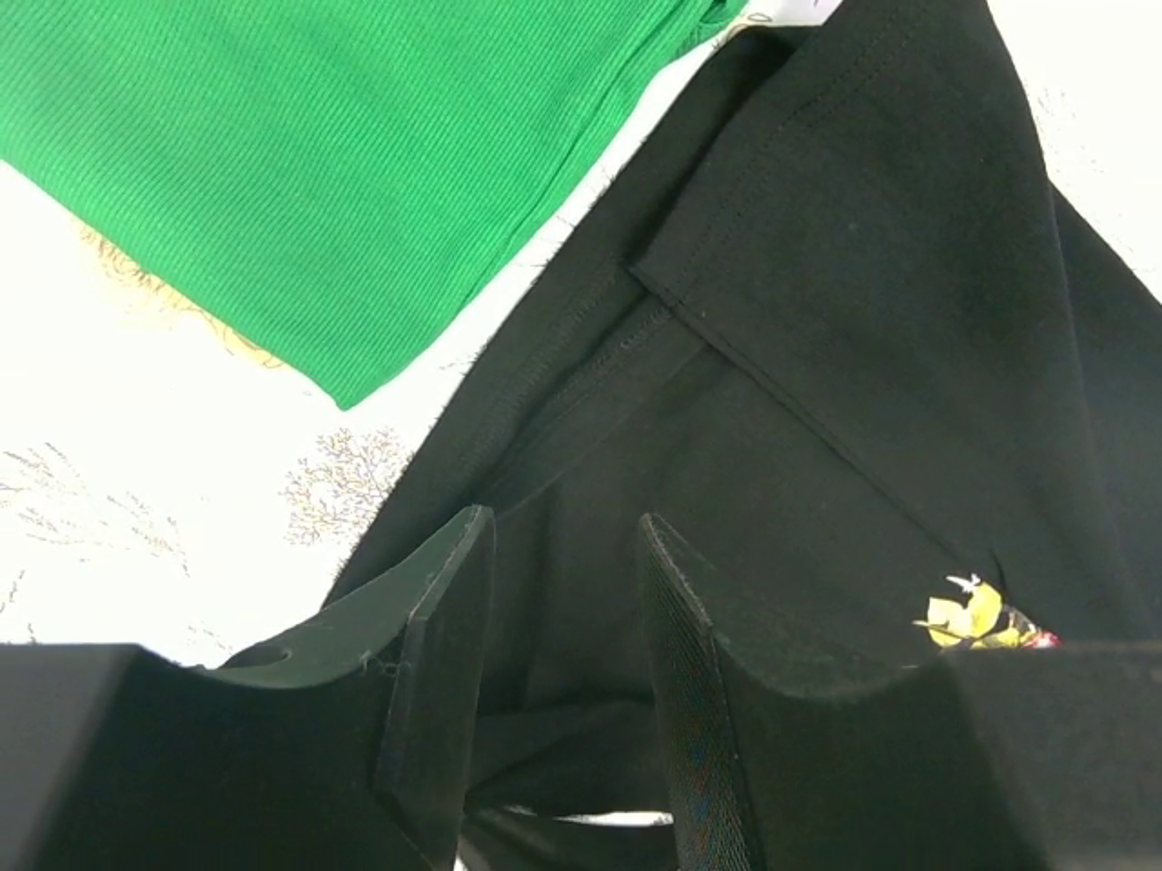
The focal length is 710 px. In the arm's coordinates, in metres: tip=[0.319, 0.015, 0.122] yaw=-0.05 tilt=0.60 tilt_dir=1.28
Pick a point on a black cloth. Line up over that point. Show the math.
Black cloth: pixel (832, 340)
Going straight down, the gripper lands at: (515, 407)
Offset right in the picture ≈ 0.113 m
Offset up in the picture ≈ 0.023 m
Picture right, in the arm's axes = (cos(yaw), sin(yaw)) = (cos(-0.05), sin(-0.05)) = (0.999, -0.050)
Picture up, in the arm's axes = (-sin(yaw), cos(yaw)) = (0.050, 0.999)
Move = offset right × picture right + offset up × picture up = 0.113 × (0.999, -0.050) + 0.023 × (0.050, 0.999) = (0.114, 0.017) m
Goal = tip + move = (0.319, 0.015) + (0.114, 0.017) = (0.433, 0.032) m
Distance to move = √(0.114² + 0.017²) = 0.115 m
Lined up before moving (within 0.02 m)? 0.115 ≥ 0.02, so no
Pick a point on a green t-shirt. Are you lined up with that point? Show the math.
Green t-shirt: pixel (329, 167)
Going straight down, the gripper lands at: (515, 407)
Offset right in the picture ≈ -0.052 m
Offset up in the picture ≈ 0.076 m
Picture right, in the arm's axes = (cos(yaw), sin(yaw)) = (cos(-0.05), sin(-0.05)) = (0.999, -0.050)
Picture up, in the arm's axes = (-sin(yaw), cos(yaw)) = (0.050, 0.999)
Move = offset right × picture right + offset up × picture up = -0.052 × (0.999, -0.050) + 0.076 × (0.050, 0.999) = (-0.048, 0.079) m
Goal = tip + move = (0.319, 0.015) + (-0.048, 0.079) = (0.271, 0.094) m
Distance to move = √((-0.048)² + 0.079²) = 0.092 m
Lined up (within 0.02 m)? 0.092 ≥ 0.02, so no
